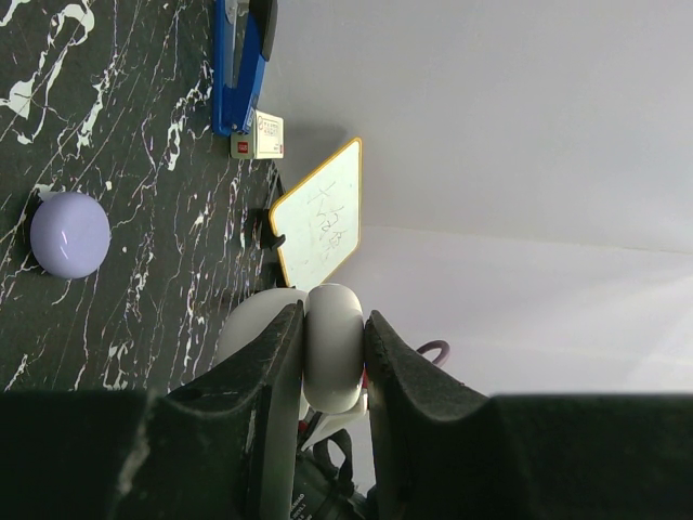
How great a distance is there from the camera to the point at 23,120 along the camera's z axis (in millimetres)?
216

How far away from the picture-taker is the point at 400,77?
0.562m

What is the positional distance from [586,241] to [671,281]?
182mm

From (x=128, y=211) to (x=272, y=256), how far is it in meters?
0.428

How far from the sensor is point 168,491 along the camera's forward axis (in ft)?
0.136

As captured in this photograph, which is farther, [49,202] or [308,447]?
[308,447]

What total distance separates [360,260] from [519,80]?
1.629 feet

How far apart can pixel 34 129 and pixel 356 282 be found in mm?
739

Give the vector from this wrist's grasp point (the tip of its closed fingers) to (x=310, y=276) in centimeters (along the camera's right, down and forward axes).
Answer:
(-5.2, 0.8, 65.5)

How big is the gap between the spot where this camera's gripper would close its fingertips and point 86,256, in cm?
17.2

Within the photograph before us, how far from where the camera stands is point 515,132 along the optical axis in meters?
0.637

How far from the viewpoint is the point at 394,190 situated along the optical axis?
32.51 inches

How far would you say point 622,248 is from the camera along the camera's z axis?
2.959ft

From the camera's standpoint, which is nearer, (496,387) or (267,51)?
(267,51)

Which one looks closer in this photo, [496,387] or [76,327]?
[76,327]

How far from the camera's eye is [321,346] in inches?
5.18

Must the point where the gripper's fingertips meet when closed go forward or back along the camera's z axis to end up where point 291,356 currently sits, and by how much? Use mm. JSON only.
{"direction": "back", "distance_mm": 42}

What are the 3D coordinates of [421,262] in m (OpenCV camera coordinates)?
(0.182, 0.000, 0.930)

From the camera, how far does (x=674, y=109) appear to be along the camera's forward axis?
1.857 ft

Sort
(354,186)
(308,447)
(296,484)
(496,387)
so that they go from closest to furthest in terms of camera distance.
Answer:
(296,484), (308,447), (354,186), (496,387)

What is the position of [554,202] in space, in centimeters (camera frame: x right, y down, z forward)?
(40.6, -11.4, 79.1)

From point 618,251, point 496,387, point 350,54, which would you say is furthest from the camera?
point 618,251

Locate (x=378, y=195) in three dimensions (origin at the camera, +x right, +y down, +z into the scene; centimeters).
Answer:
(8.0, -13.4, 85.1)

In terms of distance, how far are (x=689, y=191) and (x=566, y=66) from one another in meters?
0.394

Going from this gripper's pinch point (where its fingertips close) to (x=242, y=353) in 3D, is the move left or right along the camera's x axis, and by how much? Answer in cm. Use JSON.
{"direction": "left", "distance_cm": 2.1}

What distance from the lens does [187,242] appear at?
41.3cm

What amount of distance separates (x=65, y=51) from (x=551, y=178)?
718 mm
